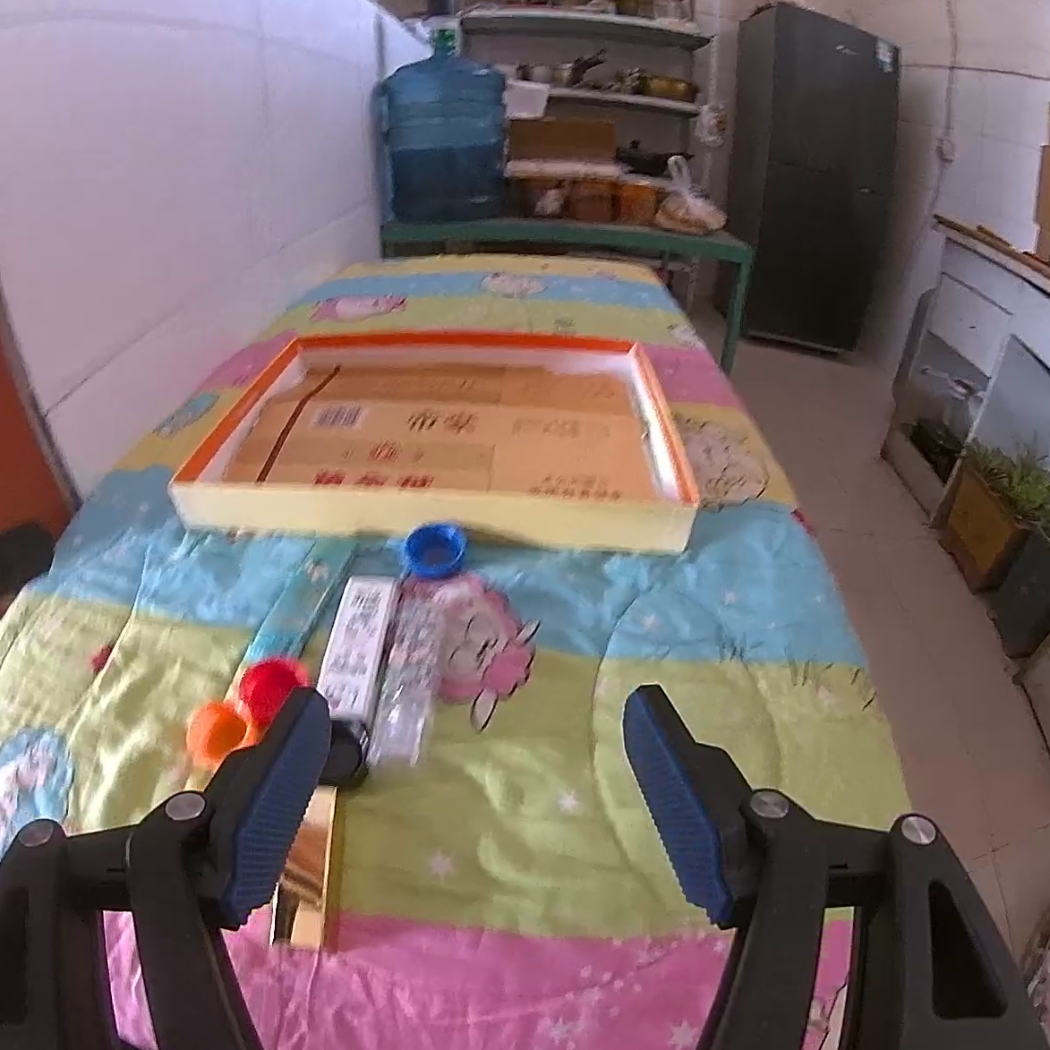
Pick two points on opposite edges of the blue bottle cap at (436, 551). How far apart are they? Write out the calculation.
Physical span ≈ 3.2 cm
Edge pixels: (403, 551), (465, 551)
Span in the image = 465 - 403 = 62 px
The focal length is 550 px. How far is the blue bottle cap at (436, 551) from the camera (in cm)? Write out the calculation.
Distance from the camera = focal length · physical span / span in the image = 550 · 3.2 / 62 = 28.4 cm
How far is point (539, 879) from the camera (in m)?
0.169
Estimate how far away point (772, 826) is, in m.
0.065
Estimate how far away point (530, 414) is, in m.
0.383
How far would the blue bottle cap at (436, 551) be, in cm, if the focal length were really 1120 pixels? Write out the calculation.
Distance from the camera = focal length · physical span / span in the image = 1120 · 3.2 / 62 = 57.8 cm
